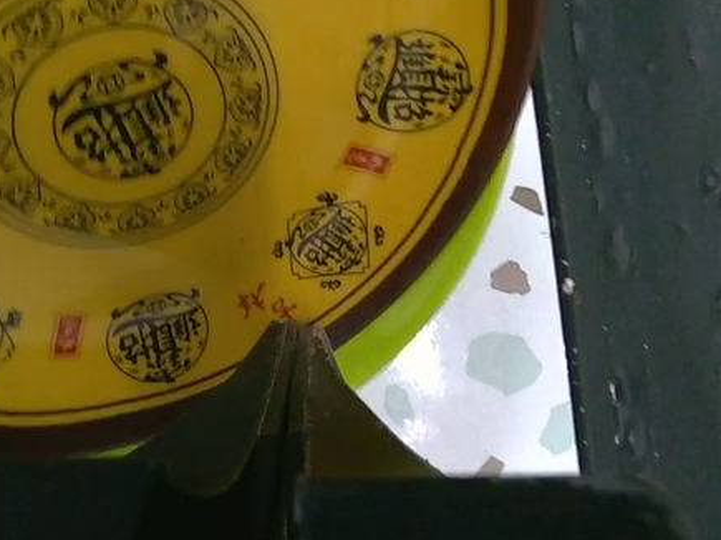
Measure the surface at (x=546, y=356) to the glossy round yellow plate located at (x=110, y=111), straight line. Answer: 12.2 cm
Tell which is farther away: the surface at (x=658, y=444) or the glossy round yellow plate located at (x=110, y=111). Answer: the surface at (x=658, y=444)
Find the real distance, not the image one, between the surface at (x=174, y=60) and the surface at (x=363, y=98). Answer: 4.2 cm
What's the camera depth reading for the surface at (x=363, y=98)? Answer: 14.2 cm
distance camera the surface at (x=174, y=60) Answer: 13.4 cm
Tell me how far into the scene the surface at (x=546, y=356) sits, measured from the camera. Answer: 17.2 cm
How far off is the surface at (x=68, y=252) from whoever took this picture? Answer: 13.9 cm
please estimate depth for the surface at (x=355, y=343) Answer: 15.1 cm
